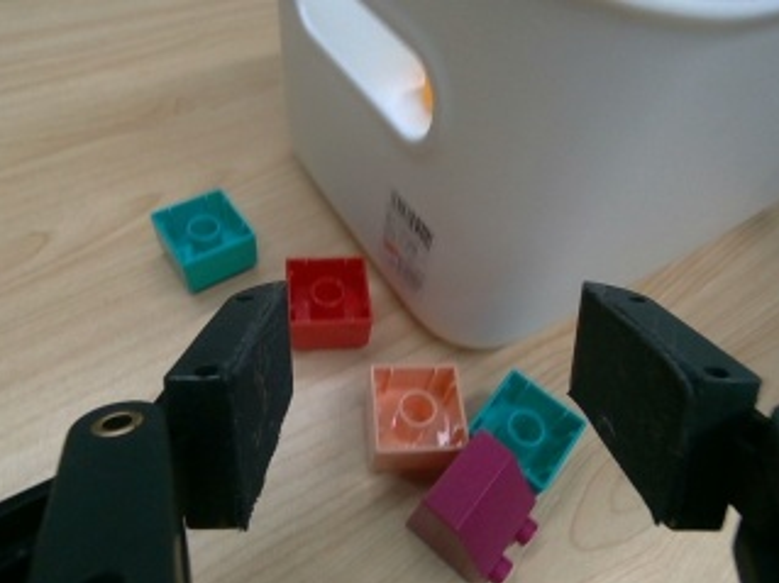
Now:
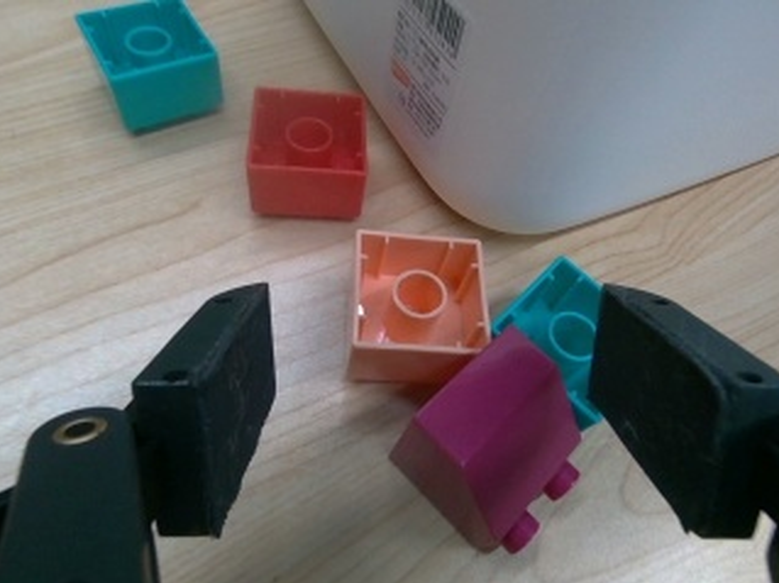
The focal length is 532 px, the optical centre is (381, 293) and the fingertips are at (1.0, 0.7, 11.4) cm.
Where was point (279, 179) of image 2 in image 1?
[307, 328]
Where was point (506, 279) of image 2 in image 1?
[476, 381]
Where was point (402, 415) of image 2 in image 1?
[411, 494]
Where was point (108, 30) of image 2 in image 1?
[174, 223]
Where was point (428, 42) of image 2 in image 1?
[409, 235]
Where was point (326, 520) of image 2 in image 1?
[366, 575]
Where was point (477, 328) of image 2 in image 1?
[458, 429]
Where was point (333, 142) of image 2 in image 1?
[345, 295]
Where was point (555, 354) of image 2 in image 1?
[513, 445]
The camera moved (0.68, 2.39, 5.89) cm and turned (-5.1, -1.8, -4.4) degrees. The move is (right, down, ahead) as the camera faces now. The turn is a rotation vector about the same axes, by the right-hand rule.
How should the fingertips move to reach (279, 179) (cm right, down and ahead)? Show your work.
Match in image 1: (307, 328)
Lens distortion: small
Corrected for the turn = (307, 328) rotated by (5.1, 1.8, 4.4) degrees = (323, 275)
Parallax in y = 275 - 179 = 96 px
Pixels from centre = 275 - 293 = -18 px
Depth = (focal length * move down - pixels from centre * move ahead) / parallax = (532 * 2.39 - (-18) * 5.89) / 96 = (1271.48 - (-106.02)) / 96 = 1377.5 / 96 = 14.3 cm
Right of the camera = (x - centre x) * depth / focal length = (279 - 381) * 14.3 / 532 = -2.7 cm
Down from the camera = (y - centre y) * depth / focal length = (179 - 293) * 14.3 / 532 = -3.1 cm
From the fingertips = (right, down, depth) - fingertips = (-2.7, -3.1, 14.3) - (1.0, 0.7, 11.4) = (-3.7, -3.8, 2.9) cm
If I closed now, would that point be between the fingertips? no
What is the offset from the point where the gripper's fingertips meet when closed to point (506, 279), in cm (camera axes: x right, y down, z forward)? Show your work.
Match in image 1: (476, 381)
Lens distortion: small
Corrected for the turn = (476, 381) rotated by (5.1, 1.8, 4.4) degrees = (487, 341)
Parallax in y = 341 - 279 = 62 px
Pixels from centre = 341 - 293 = 48 px
Depth = (focal length * move down - pixels from centre * move ahead) / parallax = (532 * 2.39 - 48 * 5.89) / 62 = (1271.48 - 282.72) / 62 = 988.76 / 62 = 15.9 cm
Right of the camera = (x - centre x) * depth / focal length = (506 - 381) * 15.9 / 532 = 3.7 cm
Down from the camera = (y - centre y) * depth / focal length = (279 - 293) * 15.9 / 532 = -0.4 cm
From the fingertips = (right, down, depth) - fingertips = (3.7, -0.4, 15.9) - (1.0, 0.7, 11.4) = (2.7, -1.1, 4.5) cm
If I closed now, would that point be between the fingertips? no
